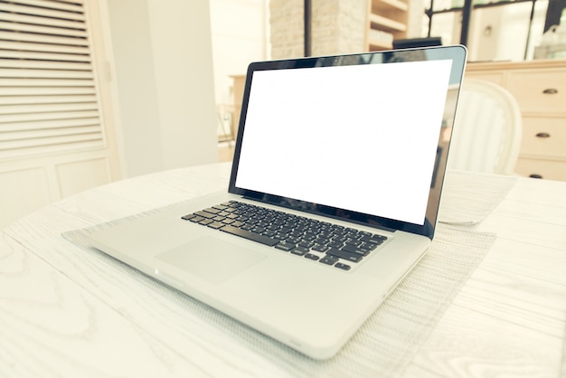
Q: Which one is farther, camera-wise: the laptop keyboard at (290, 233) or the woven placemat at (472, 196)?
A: woven placemat
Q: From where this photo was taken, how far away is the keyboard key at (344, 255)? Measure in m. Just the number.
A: 0.410
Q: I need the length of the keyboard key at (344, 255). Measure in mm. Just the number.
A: 36
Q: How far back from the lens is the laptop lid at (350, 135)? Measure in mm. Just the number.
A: 530
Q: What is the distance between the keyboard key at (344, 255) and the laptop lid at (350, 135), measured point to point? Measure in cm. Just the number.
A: 18.5
